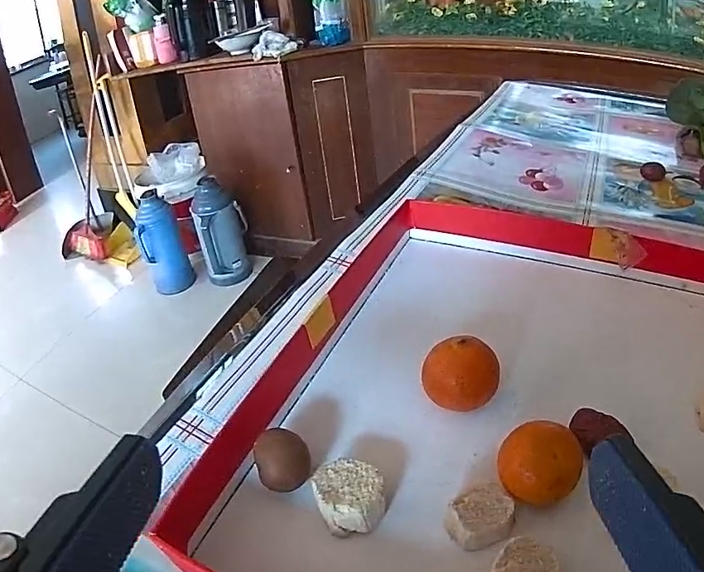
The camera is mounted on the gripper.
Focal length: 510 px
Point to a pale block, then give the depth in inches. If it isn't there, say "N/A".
x=348, y=496, 6.8 inches
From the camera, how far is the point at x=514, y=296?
11.2 inches
